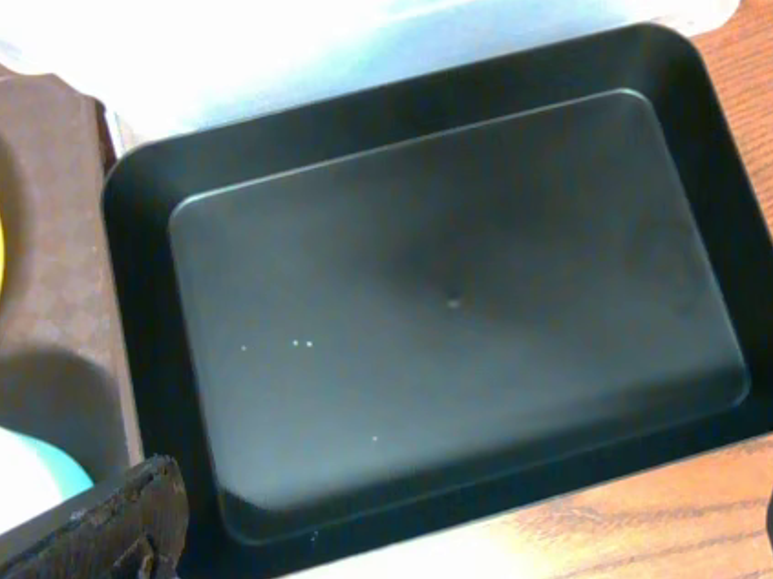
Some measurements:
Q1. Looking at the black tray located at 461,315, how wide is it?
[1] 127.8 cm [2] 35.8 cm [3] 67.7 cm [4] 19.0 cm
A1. 4

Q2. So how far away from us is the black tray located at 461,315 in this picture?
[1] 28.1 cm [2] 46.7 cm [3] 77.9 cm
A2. 1

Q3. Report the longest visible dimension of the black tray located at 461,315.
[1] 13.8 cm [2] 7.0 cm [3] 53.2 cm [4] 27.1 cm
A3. 4

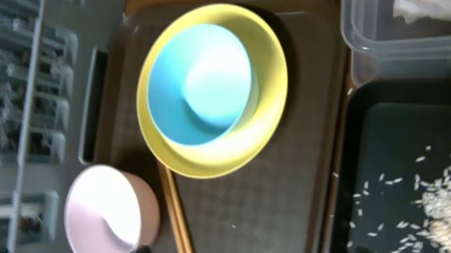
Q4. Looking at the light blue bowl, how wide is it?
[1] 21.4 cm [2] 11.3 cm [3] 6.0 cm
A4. 2

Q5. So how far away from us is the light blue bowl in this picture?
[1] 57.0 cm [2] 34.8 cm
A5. 2

